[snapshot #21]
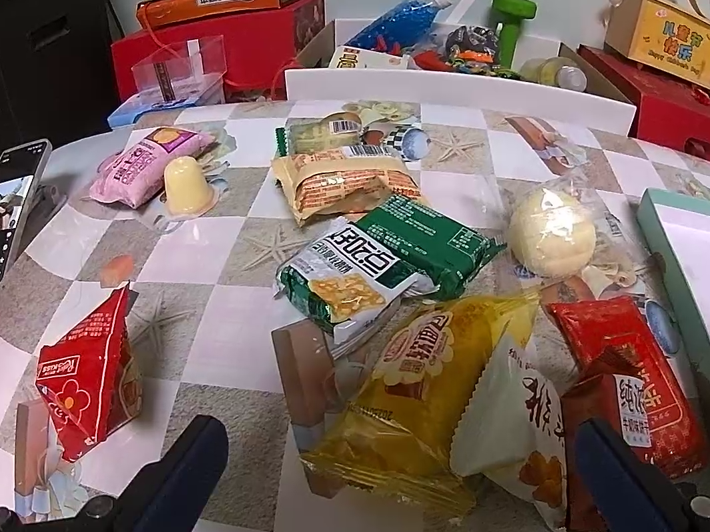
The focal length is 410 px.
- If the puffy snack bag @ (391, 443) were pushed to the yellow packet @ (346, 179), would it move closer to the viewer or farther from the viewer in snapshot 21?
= farther
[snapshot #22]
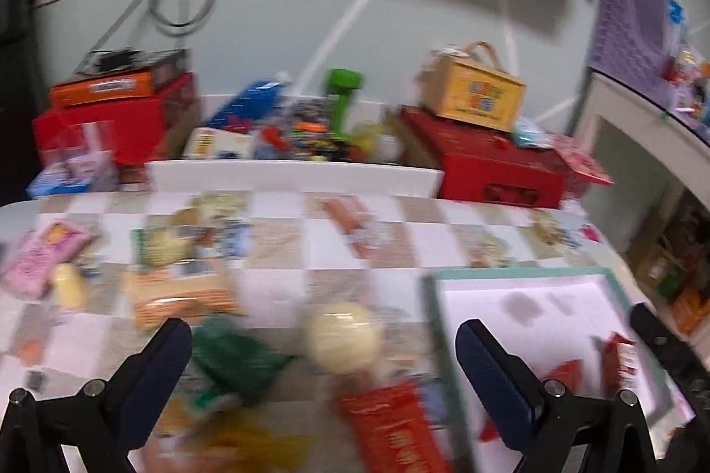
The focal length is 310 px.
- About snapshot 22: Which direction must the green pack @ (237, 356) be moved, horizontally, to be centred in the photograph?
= right
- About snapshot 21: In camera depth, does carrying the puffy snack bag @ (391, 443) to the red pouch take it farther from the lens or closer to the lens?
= farther
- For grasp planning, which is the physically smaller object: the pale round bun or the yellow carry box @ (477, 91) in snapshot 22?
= pale round bun
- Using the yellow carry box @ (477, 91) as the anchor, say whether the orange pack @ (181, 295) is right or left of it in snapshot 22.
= left
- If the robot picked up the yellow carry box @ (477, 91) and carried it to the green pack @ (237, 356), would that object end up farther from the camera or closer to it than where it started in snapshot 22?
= closer
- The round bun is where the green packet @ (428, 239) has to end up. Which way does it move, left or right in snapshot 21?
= right
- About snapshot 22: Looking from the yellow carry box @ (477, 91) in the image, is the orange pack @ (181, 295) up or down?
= down
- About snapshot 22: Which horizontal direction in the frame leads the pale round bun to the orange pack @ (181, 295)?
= left
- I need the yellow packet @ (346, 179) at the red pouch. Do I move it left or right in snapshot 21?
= right
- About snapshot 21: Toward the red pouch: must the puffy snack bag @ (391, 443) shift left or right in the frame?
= right
